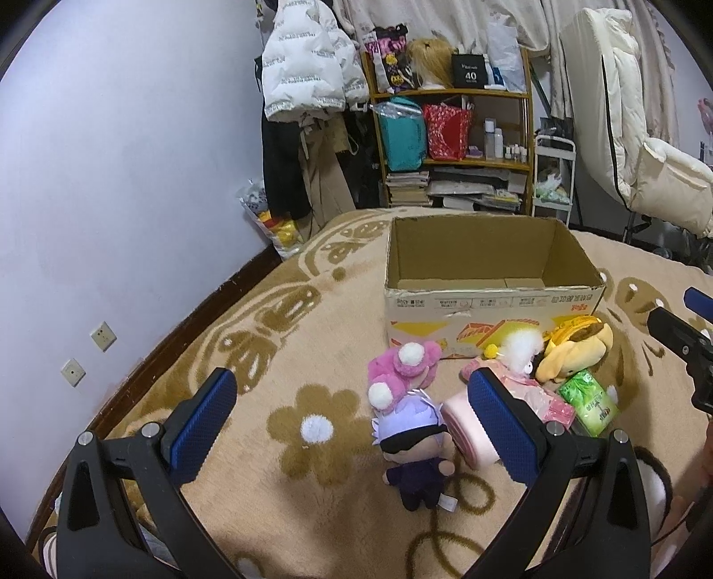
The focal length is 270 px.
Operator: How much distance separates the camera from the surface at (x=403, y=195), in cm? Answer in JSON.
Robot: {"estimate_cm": 120.1}
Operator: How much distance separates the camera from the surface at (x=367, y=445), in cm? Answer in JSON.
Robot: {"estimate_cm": 23.7}
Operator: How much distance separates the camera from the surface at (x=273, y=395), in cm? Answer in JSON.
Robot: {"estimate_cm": 29.7}
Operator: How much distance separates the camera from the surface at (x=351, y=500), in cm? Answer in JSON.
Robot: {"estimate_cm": 19.2}
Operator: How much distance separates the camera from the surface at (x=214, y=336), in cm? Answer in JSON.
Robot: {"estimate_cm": 40.1}
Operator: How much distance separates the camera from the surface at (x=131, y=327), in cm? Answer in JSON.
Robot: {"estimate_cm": 82.2}
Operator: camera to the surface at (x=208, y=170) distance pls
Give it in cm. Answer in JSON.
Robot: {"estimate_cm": 100.3}
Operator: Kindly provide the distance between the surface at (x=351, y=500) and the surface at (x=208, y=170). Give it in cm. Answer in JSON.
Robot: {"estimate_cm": 125.2}
